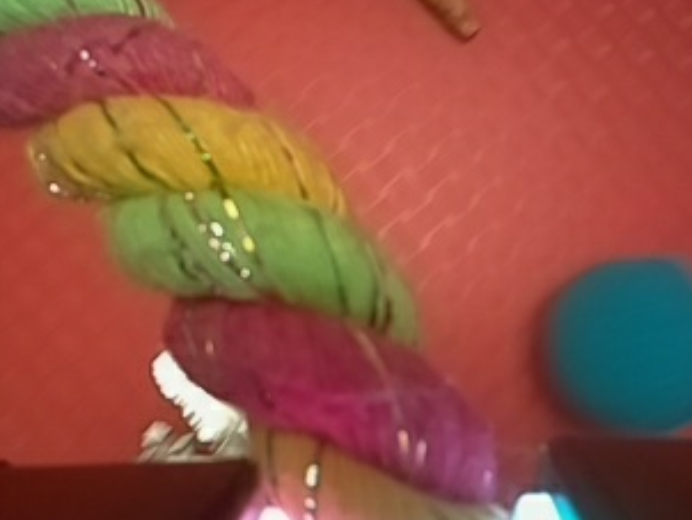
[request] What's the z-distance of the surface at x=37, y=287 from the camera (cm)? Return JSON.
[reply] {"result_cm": 19.9}
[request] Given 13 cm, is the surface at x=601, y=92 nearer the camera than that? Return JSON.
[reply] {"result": false}
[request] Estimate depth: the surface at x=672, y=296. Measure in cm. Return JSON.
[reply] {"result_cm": 17.7}
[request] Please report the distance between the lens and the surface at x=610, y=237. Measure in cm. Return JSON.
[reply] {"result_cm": 19.6}
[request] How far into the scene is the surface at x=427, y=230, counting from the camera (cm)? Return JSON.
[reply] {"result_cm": 19.7}
